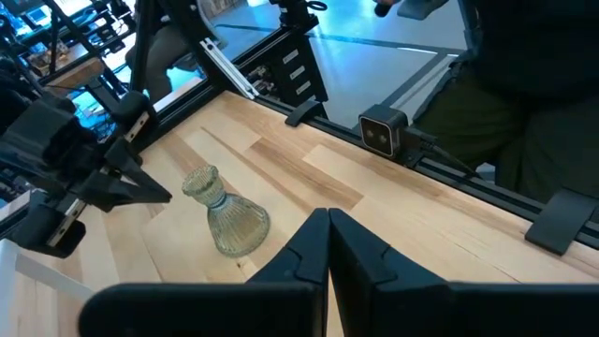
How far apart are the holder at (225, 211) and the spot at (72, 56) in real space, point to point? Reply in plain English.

As the crow flies, the holder at (225, 211) to the spot at (72, 56) is 205.5cm.

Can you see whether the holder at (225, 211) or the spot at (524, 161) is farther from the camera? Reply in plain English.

Measured from the camera, the farther of the holder at (225, 211) and the spot at (524, 161) is the spot at (524, 161).

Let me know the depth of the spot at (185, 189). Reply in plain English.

From where the picture was taken, the spot at (185, 189) is about 29.2cm away.

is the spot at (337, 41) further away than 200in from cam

no

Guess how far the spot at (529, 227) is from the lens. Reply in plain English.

Seen from the camera, the spot at (529, 227) lies at a depth of 24.1cm.

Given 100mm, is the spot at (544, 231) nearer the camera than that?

no

